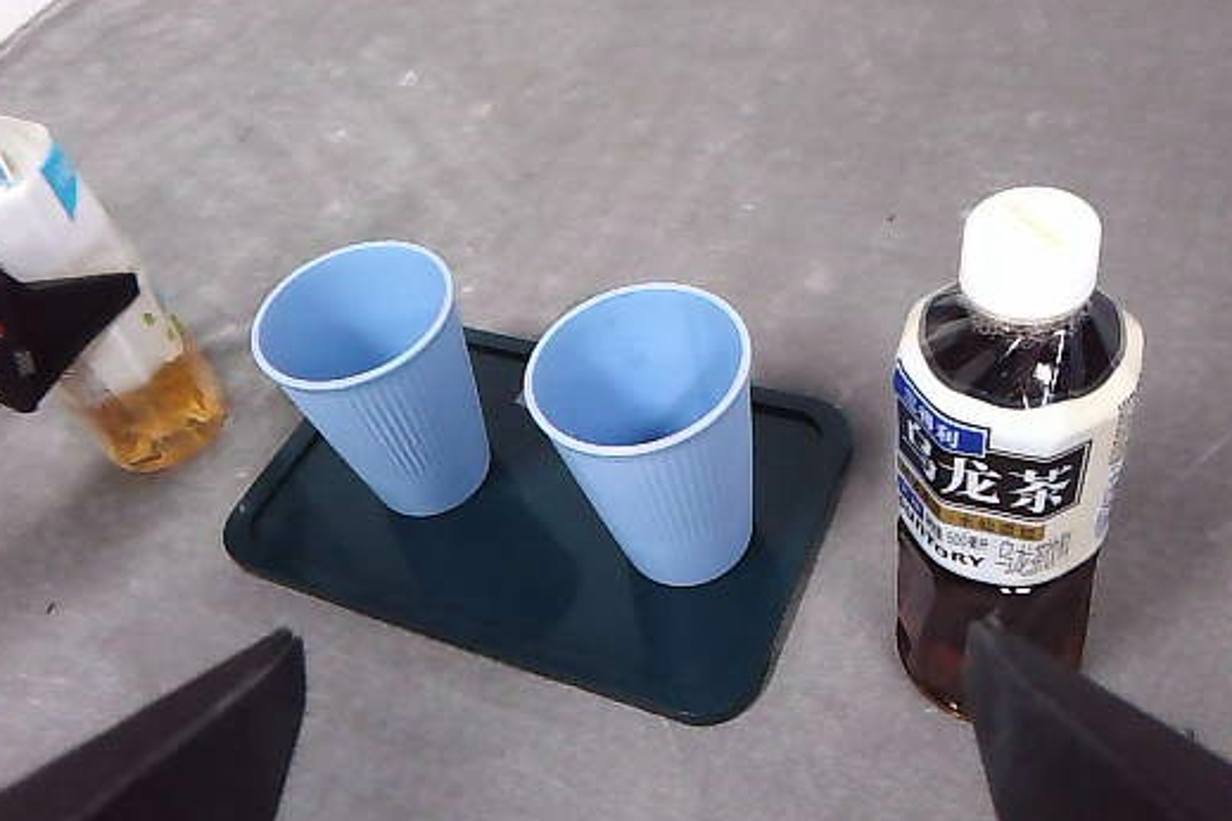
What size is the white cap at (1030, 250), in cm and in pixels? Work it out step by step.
Real size ≈ 3.2 cm
Edges: (1030, 188), (1030, 321)
Size in the image = 321 − 188 = 133 px
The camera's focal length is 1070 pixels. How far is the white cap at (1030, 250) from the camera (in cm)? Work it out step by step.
Distance from the camera = focal length × real size ÷ size in the image = 1070 × 3.2 ÷ 133 = 25.7 cm
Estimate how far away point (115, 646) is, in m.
0.48
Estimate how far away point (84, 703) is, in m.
0.47
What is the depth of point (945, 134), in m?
0.60
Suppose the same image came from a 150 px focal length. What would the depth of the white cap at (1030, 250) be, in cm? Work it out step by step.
Distance from the camera = focal length × real size ÷ size in the image = 150 × 3.2 ÷ 133 = 3.6 cm
